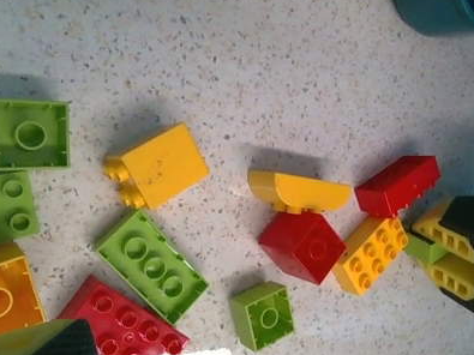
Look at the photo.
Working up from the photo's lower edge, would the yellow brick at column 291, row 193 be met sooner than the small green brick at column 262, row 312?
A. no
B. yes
A. no
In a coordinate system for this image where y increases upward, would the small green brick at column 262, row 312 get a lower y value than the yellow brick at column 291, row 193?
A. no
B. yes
B. yes
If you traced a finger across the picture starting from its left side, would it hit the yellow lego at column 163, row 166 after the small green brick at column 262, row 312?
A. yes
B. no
B. no
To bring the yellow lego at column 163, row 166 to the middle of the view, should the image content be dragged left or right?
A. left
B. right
B. right
